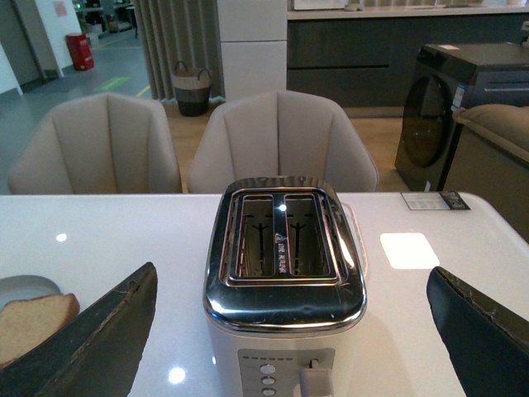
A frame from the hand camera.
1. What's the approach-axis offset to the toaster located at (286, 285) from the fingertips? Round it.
Still 14 centimetres.
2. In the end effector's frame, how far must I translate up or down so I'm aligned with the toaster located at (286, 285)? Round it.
Shift 14 centimetres down.
